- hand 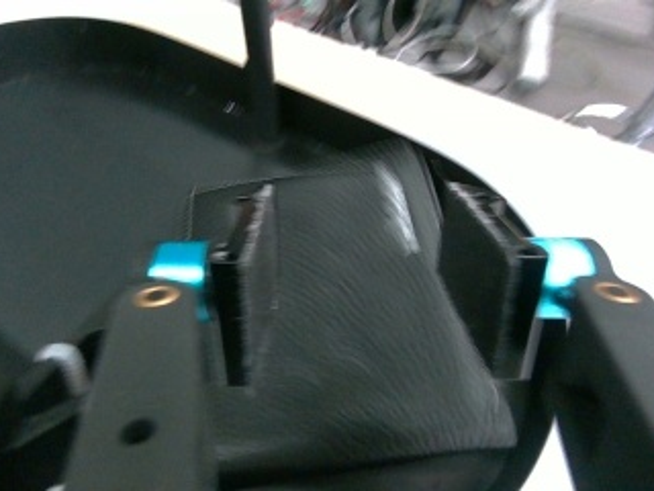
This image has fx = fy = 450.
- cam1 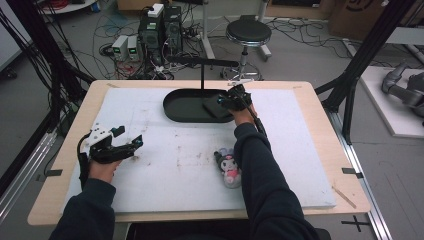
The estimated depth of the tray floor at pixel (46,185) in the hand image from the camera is 19.2 cm.
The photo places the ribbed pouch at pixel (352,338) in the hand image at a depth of 14.3 cm.
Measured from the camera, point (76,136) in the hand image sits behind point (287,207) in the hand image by 3.4 cm.
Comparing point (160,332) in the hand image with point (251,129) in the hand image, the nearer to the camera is point (160,332) in the hand image.
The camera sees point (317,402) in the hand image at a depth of 13.0 cm.
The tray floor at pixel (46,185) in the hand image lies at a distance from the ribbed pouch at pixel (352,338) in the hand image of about 15.1 cm.
